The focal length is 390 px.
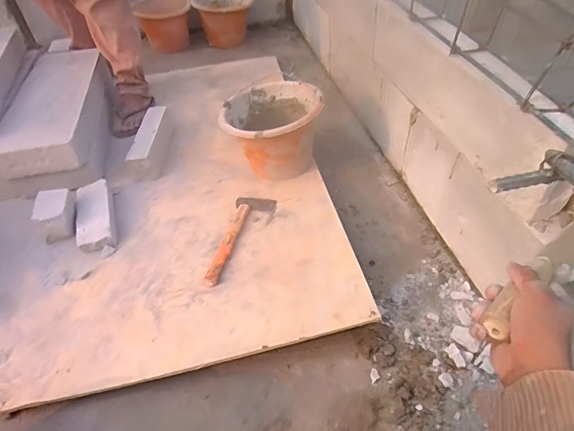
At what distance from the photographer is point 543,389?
32.5 cm

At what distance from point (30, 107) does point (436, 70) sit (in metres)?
1.024

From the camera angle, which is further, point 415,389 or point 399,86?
point 399,86

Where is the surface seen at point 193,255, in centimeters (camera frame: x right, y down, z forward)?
(-19.7, 8.5, 83.1)

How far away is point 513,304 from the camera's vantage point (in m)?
0.379

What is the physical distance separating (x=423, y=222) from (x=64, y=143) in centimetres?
85.3

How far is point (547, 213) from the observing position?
57.0 cm

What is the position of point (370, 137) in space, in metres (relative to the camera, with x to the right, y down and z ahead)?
(0.235, -0.221, 1.111)

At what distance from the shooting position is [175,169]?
1.080 m

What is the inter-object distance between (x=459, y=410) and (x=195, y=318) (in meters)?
0.458

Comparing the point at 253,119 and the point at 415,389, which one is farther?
the point at 253,119

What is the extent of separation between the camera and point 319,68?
4.778 ft

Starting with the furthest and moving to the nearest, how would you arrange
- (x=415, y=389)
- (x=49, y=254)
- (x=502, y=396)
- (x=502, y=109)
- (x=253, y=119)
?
(x=253, y=119) > (x=49, y=254) > (x=415, y=389) > (x=502, y=109) > (x=502, y=396)

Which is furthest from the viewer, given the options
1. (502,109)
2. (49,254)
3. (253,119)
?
(253,119)

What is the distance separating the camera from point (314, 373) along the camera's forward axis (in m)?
0.668

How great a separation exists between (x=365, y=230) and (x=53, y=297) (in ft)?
2.151

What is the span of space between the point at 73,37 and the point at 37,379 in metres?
1.147

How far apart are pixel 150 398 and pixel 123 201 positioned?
51.2 cm

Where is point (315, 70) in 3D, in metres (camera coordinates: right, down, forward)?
(0.106, -0.528, 1.436)

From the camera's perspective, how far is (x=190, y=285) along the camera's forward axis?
762 mm

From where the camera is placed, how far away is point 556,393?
0.319 m

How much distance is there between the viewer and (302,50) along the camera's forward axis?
1562 mm
